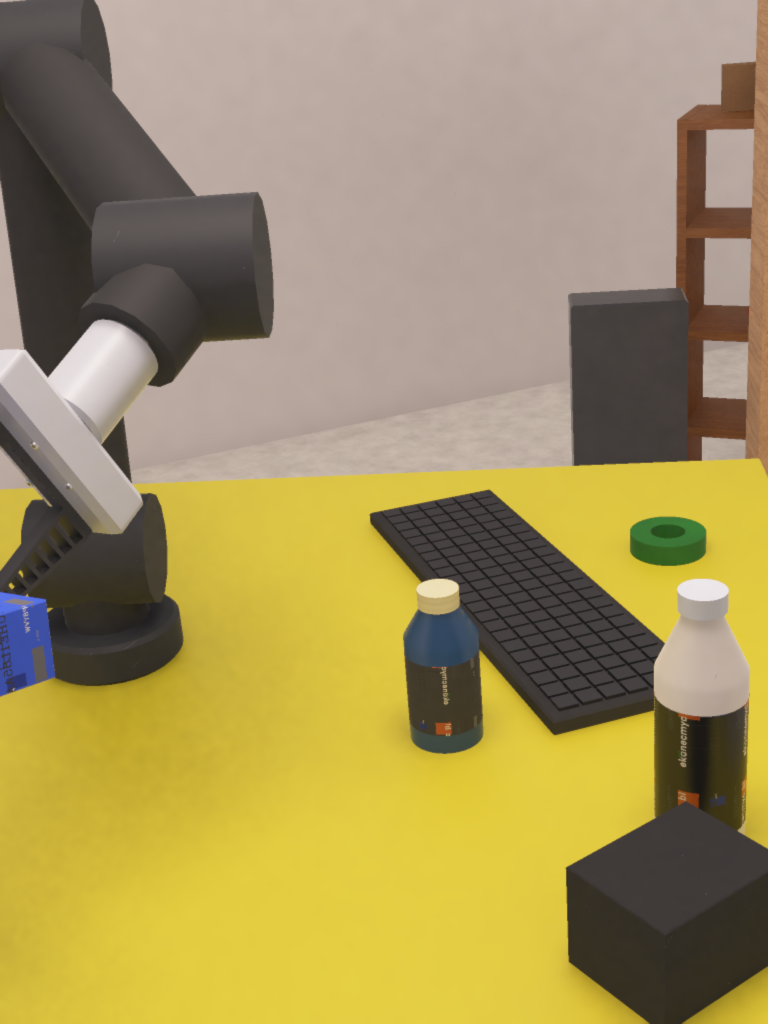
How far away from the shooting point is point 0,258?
3.643 metres

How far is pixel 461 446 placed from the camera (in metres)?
3.955

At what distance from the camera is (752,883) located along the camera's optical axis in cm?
76.9

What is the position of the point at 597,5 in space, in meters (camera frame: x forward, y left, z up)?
(4.042, -0.606, 1.438)

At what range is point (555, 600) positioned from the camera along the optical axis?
120.2cm

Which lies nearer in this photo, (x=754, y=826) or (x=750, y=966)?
(x=750, y=966)

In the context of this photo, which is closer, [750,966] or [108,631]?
[750,966]

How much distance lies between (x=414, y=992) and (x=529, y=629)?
0.407 m

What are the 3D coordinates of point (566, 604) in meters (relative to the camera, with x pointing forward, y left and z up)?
(1.198, -0.154, -0.078)

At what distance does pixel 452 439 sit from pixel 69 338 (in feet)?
9.694

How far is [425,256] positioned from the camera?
409.8cm

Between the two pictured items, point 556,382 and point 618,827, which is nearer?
point 618,827

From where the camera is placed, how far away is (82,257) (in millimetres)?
1082

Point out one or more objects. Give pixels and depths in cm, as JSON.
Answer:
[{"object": "bottle", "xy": [702, 709], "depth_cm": 85.3}]

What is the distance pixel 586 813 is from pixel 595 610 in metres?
0.269

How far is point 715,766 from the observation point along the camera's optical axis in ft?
2.849

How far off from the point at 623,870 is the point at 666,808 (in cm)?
12.1

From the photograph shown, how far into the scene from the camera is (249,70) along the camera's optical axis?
3.726m
